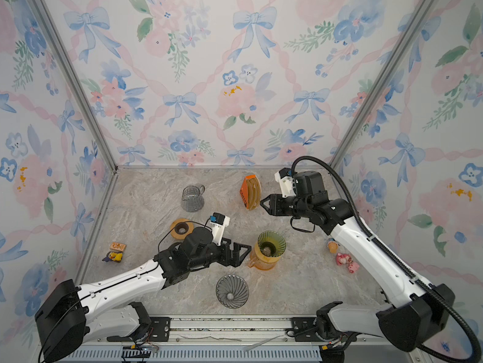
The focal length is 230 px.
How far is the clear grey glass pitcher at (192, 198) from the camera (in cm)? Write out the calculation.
Physical span ≈ 12.6 cm
Endpoints: (191, 212), (194, 185)
Span in pixels = √((194 − 191)² + (212 − 185)²) = 27 px
Distance from the camera = focal length × physical span ÷ span in pixels = 230 × 12.6 ÷ 27 = 107.3 cm
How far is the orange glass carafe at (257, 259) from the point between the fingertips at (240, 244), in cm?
14.8
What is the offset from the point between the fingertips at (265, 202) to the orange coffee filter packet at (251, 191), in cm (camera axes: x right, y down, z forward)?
-0.1, -4.0, 26.1
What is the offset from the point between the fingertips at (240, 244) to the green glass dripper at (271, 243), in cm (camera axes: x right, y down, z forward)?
13.0, 2.3, 10.6
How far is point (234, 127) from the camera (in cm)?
110.1
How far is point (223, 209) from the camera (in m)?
1.077
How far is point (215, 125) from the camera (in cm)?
109.7
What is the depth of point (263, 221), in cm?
104.0
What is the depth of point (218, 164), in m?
1.280
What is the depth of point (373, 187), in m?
0.978
